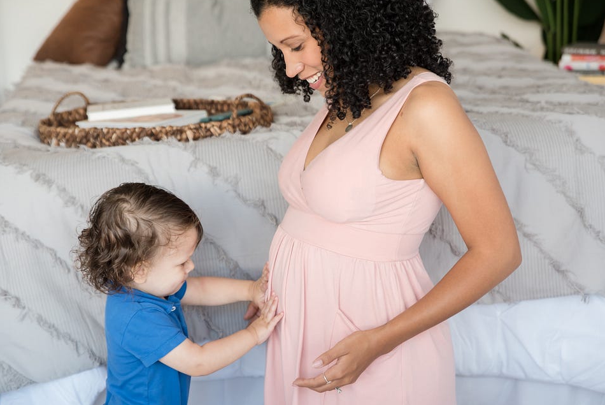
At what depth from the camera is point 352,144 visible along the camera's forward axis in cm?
94

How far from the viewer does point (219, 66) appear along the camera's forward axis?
8.58ft

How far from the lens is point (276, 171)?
135 cm

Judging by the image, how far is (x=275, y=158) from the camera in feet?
4.47

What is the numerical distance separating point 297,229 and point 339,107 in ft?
0.71

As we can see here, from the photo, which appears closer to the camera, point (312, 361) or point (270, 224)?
point (312, 361)

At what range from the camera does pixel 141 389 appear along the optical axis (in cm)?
107

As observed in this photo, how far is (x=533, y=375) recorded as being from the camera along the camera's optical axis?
4.69 feet

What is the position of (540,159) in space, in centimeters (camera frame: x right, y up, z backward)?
(52, 9, -136)

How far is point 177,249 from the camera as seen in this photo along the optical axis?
3.43 ft

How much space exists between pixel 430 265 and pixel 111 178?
71 cm

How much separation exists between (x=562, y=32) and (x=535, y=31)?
0.31 meters

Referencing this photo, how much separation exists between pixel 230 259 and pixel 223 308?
109 millimetres

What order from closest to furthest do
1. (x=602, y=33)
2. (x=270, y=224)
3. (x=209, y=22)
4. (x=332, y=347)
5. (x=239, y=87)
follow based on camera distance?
(x=332, y=347), (x=270, y=224), (x=239, y=87), (x=209, y=22), (x=602, y=33)

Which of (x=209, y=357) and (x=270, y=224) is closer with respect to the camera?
(x=209, y=357)

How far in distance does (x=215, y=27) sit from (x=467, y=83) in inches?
48.2

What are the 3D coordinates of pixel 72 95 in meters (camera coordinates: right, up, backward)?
(-0.82, 0.38, -2.21)

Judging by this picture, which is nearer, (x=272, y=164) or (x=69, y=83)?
(x=272, y=164)

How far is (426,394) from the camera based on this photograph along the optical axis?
99 centimetres

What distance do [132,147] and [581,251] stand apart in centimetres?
101

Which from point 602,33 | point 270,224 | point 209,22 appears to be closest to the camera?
point 270,224

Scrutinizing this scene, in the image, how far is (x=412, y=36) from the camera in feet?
3.22

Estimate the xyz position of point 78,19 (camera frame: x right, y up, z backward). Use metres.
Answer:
(-1.07, 0.87, -2.95)
